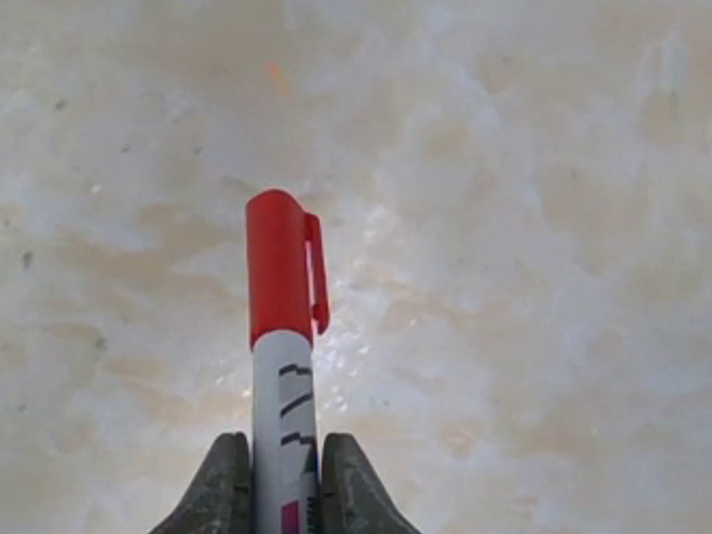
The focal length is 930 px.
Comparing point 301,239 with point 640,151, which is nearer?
point 301,239

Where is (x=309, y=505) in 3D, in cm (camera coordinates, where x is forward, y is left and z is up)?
(11.8, 0.6, -3.1)

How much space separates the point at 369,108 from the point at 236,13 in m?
0.04

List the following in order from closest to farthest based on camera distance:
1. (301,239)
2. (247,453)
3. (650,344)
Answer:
1. (247,453)
2. (301,239)
3. (650,344)

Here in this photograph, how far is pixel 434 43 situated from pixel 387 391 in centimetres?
9.4

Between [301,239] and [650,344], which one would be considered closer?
[301,239]

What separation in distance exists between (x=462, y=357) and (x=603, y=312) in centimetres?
4.2

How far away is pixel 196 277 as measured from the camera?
0.808 feet

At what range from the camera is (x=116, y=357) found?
0.25 metres

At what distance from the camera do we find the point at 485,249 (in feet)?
0.84

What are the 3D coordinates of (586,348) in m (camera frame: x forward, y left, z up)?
(0.264, -0.065, -0.023)

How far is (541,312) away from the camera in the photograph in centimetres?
26.0

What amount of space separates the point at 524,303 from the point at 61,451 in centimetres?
13.5

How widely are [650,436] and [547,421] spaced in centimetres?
3.2

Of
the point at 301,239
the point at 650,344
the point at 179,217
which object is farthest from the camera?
the point at 650,344

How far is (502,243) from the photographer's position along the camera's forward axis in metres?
0.26

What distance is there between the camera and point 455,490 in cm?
26.8

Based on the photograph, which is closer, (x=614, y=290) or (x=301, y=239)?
(x=301, y=239)

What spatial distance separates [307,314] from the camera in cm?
16.4

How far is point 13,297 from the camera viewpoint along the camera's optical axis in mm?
241

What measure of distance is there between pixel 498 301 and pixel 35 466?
13.6cm

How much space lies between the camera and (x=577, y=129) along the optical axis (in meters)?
0.25

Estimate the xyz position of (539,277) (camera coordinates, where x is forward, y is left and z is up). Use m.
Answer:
(0.258, -0.050, -0.003)
